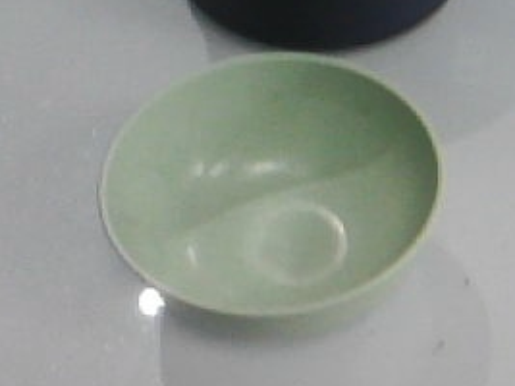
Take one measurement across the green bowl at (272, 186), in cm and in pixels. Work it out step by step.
Actual size ≈ 13.5 cm
Edge pixels: (101, 186), (438, 186)
Apparent size = 438 - 101 = 337 px
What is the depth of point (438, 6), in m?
0.513
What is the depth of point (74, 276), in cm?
41.3
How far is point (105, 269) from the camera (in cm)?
41.7
